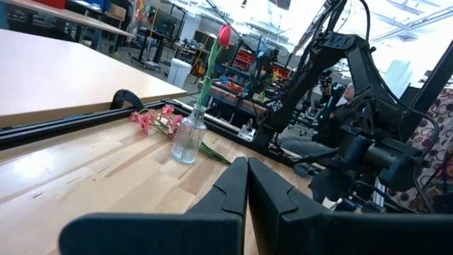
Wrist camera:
| the red flower at column 224, row 34 offset from fingertips along pointing direction | 44 cm |
| the ribbed vase at column 187, row 138 lateral position vs fingertips | left by 10 cm |
| tool-frame up/down offset to the red flower at column 224, row 34 | up by 8 cm |
| L/R of the red flower at column 224, row 34 w.r.t. gripper | left |
